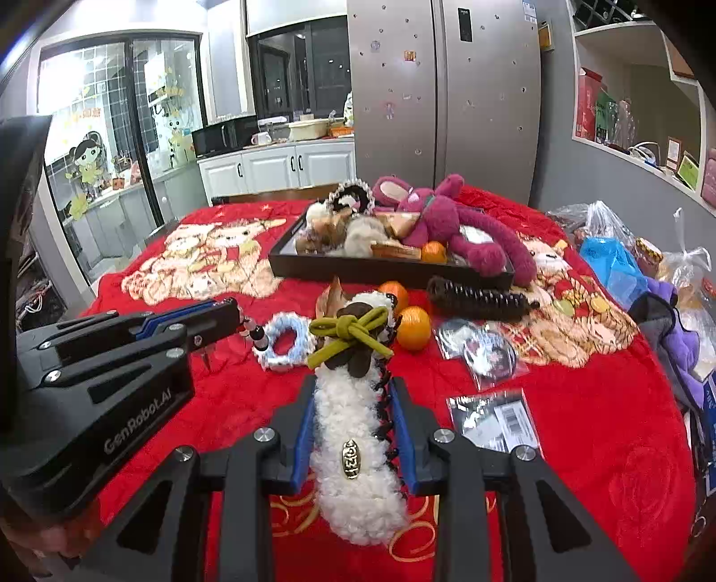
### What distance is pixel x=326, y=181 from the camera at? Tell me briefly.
Depth: 170.0 cm.

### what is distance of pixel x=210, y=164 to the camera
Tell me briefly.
The depth is 172.0 cm.

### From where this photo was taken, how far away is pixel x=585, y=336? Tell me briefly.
24.3 cm.

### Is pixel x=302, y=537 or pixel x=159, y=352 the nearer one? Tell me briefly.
Looks like pixel x=159, y=352.

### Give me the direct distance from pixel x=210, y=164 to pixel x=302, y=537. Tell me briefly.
Estimated: 230.8 cm.

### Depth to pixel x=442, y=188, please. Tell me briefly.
35.1 cm, roughly.

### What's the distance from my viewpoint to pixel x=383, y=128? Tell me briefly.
The depth is 107.3 cm.

